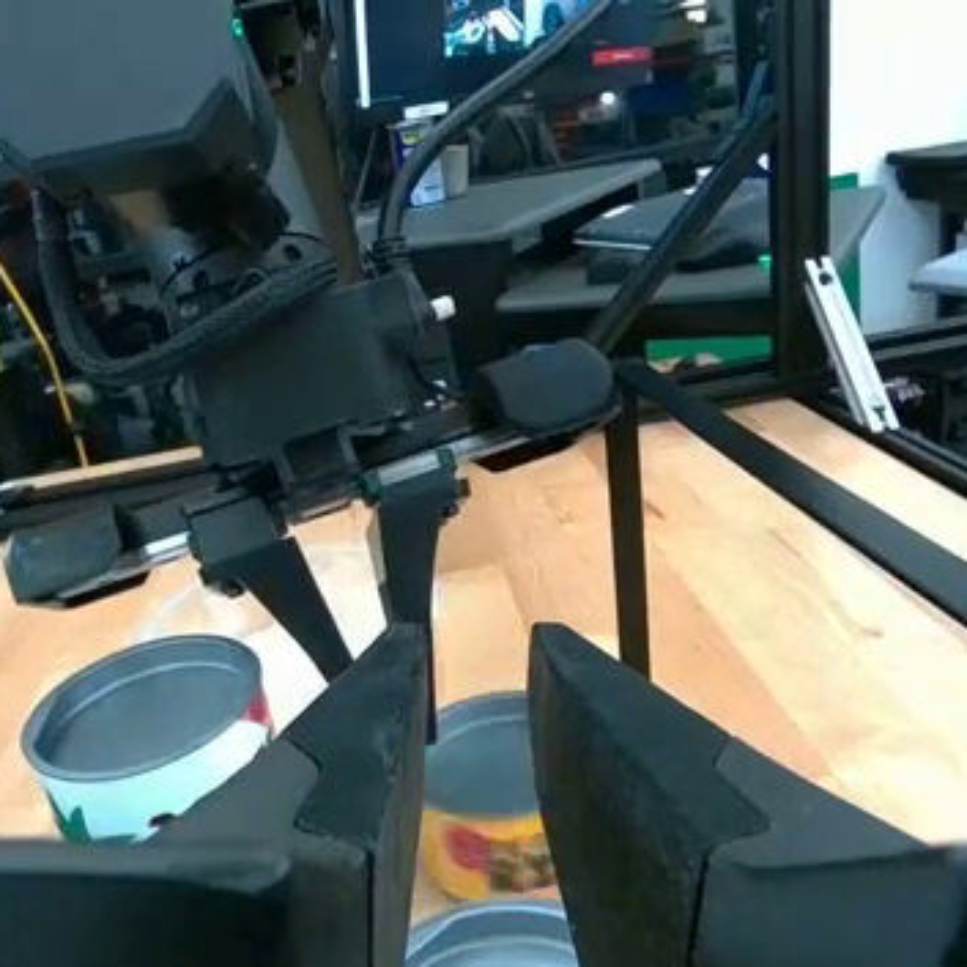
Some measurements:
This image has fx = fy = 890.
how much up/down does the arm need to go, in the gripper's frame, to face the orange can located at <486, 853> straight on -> Down: 130 mm.
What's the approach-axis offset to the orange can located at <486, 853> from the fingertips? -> Roughly 112 mm.
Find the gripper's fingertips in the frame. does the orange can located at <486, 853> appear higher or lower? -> Lower.
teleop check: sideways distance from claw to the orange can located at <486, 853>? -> Right: 18 mm.
